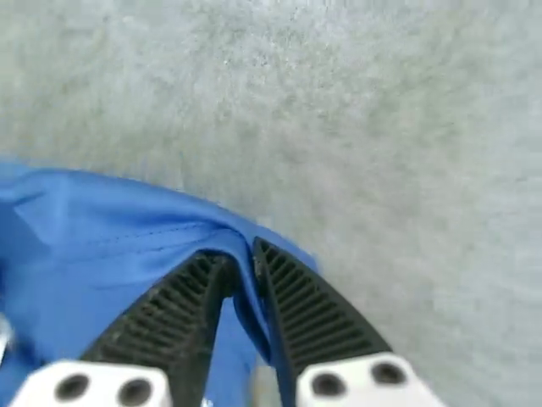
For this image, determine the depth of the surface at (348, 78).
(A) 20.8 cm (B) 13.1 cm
(A)
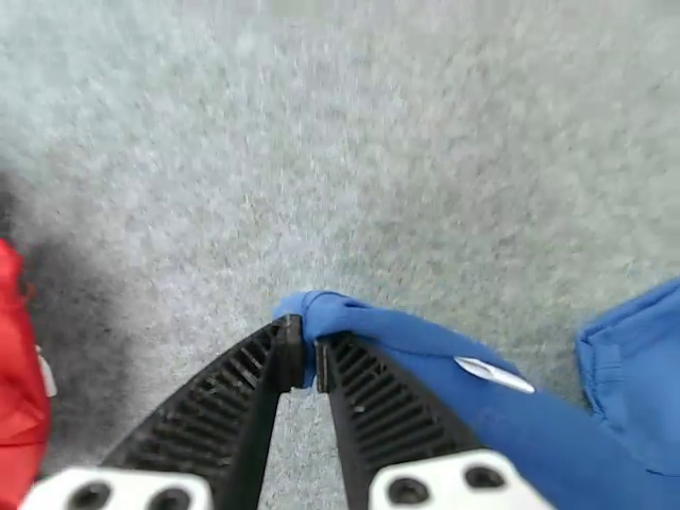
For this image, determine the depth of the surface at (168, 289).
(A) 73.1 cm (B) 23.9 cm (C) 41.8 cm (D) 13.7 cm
(B)
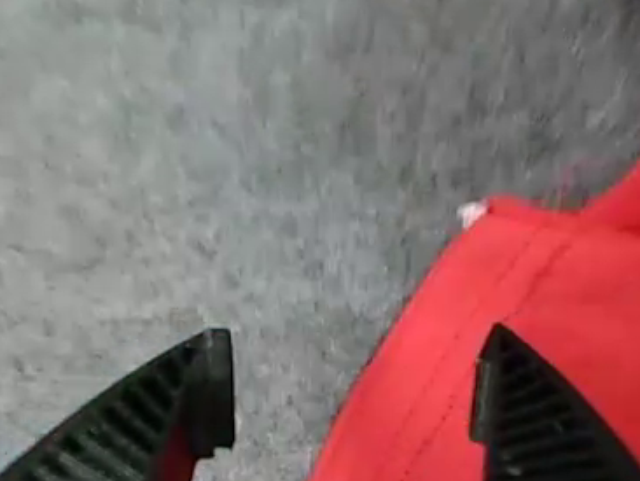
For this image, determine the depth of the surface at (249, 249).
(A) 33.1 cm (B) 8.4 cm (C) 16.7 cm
(C)
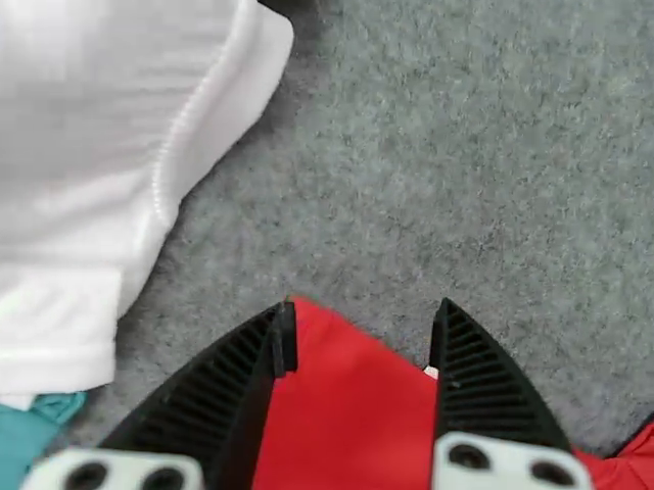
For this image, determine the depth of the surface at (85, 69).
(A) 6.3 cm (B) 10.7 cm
(B)
